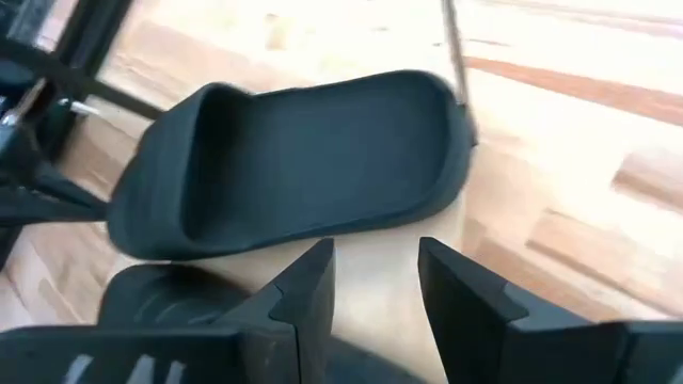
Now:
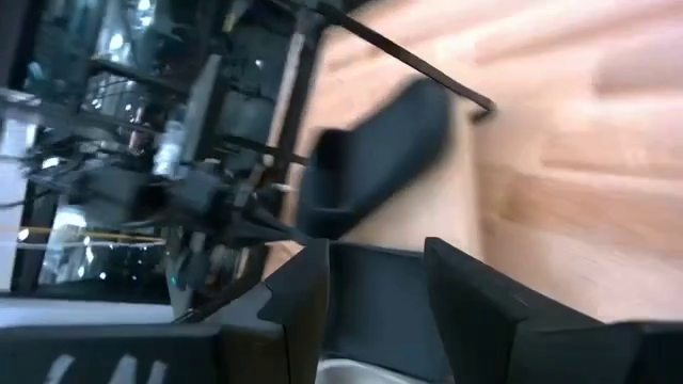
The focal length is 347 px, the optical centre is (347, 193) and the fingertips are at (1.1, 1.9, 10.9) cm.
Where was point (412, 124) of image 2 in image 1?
[396, 132]
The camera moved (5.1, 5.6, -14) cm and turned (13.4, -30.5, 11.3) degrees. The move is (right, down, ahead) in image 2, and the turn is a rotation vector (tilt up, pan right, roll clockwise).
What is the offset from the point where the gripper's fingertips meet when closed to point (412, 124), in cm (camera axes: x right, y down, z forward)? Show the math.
Same point in image 1: (396, 132)
Lens distortion: small
With the camera's turn undone = (396, 132) rotated by (-13.4, 30.5, -11.3) degrees = (610, 179)
Disparity in x = 610 − 412 = 198 px
Pixels from centre = 610 − 347 = 263 px
Depth = (focal length × move right − pixels from centre × move ahead) ÷ disparity = (347 × 5.1 − 263 × (-14)) ÷ 198 = (1769.7 − (-3682)) ÷ 198 = 5451.7 ÷ 198 = 27.5 cm
Right of the camera = (x − centre x) × depth ÷ focal length = (412 − 347) × 27.5 ÷ 347 = 5.2 cm
Down from the camera = (y − centre y) × depth ÷ focal length = (124 − 193) × 27.5 ÷ 347 = -5.5 cm
Offset = (right, down, depth) − fingertips = (5.2, -5.5, 27.5) − (1.1, 1.9, 10.9) = (4.1, -7.4, 16.6) cm
Would closing now pinch that exact spot? no
